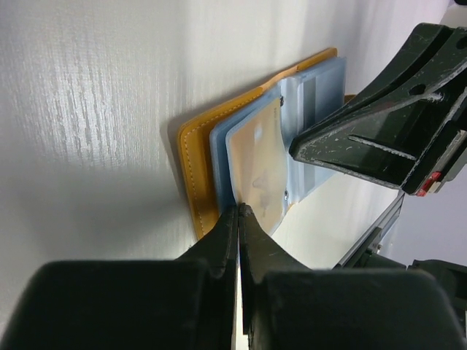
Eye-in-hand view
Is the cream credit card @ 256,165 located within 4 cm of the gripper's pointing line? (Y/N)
Y
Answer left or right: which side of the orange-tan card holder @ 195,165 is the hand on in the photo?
right
